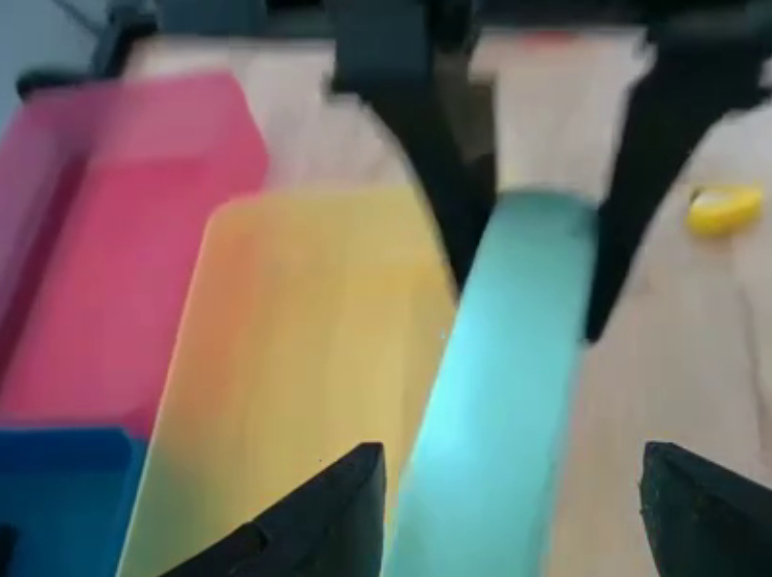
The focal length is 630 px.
Question: How far apart sideways are the gripper tips and the blue bin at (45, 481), and in what direction, in centimeters? Roughly is fine. Write numbers in words.
Answer: twenty-six centimetres to the left

Question: Tell me whether the jaws would still fall short of the blue bin once pushed 12 centimetres along their axis. True or false?
Answer: true

Question: Using the camera on the wrist, should the hand be nudged up or down to point right at the blue bin?
Answer: down

